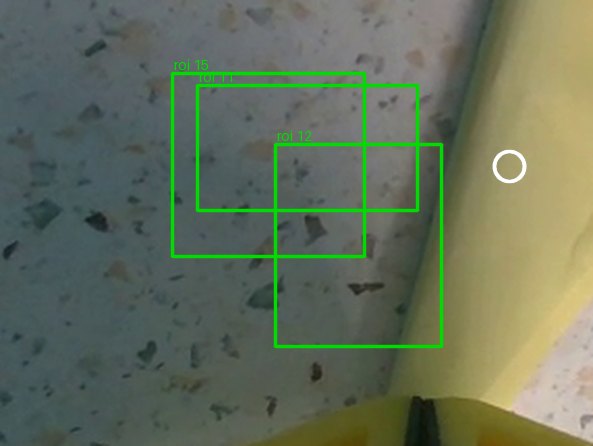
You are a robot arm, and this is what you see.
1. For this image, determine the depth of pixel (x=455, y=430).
approximately 7.9cm
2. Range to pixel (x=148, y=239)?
approximately 9.5cm
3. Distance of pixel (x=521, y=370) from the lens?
approximately 10.6cm
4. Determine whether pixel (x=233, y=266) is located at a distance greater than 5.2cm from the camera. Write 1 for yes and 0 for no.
1
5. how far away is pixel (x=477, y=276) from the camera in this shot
approximately 10.0cm
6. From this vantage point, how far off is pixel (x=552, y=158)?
approximately 9.8cm
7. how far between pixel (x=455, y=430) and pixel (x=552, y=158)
approximately 3.7cm
